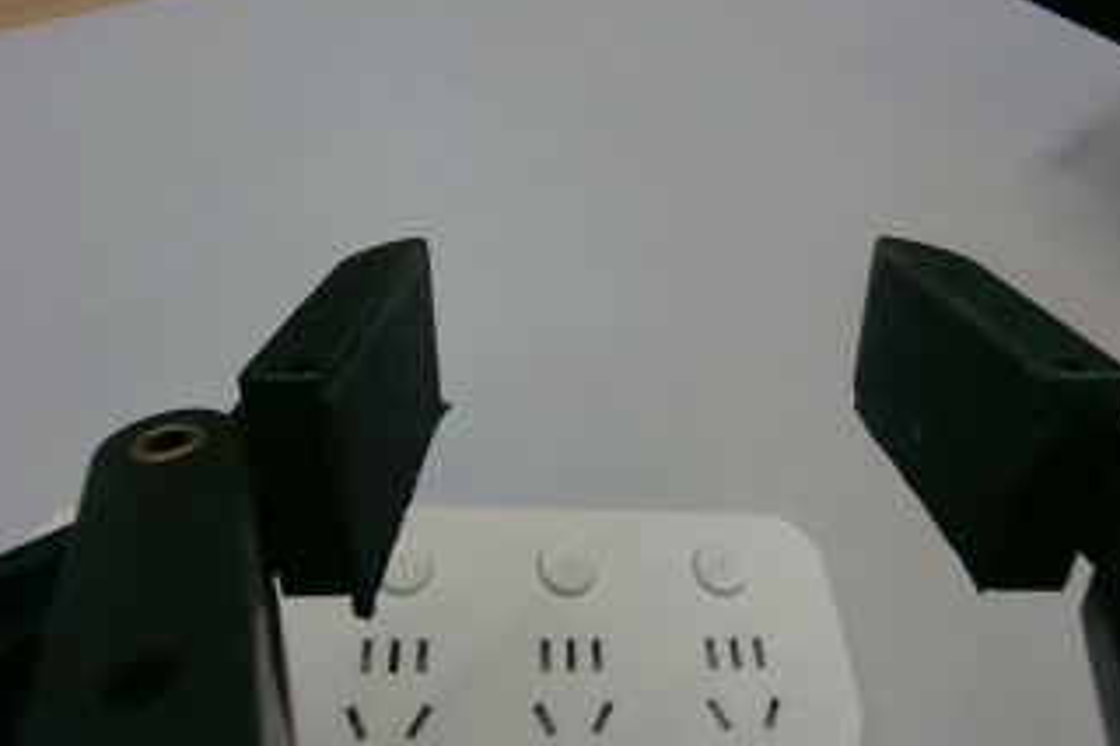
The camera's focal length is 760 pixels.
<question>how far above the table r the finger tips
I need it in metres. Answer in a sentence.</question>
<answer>The drop is 0.145 metres.</answer>
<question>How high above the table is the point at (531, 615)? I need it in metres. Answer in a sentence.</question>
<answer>It's 0.031 metres up.</answer>
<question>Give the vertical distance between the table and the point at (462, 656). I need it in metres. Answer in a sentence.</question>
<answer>It's 0.031 metres up.</answer>
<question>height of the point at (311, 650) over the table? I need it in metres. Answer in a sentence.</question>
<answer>Its height is 0.032 metres.</answer>
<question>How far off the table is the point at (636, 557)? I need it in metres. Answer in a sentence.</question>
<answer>Its height is 0.030 metres.</answer>
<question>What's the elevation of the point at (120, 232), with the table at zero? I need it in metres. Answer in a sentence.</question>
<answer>It's 0.000 metres up.</answer>
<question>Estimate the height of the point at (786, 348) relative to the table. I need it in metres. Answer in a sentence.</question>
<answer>Its height is 0.000 metres.</answer>
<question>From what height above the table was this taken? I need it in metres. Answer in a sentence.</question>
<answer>It's 0.221 metres up.</answer>
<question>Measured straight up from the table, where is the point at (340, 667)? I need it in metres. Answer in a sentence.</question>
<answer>Its height is 0.031 metres.</answer>
